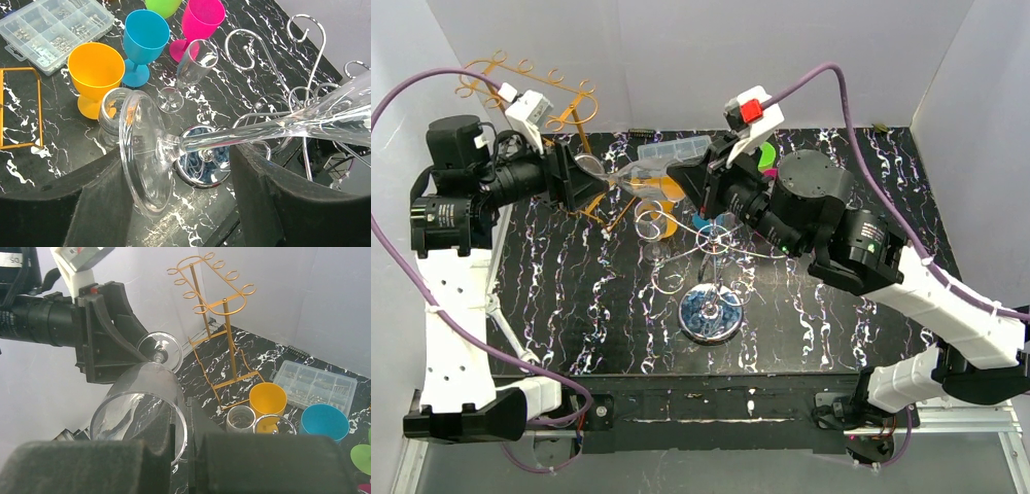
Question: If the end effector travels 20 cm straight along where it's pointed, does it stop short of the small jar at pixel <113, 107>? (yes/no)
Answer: No.

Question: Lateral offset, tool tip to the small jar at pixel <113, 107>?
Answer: It's 11.1 cm left.

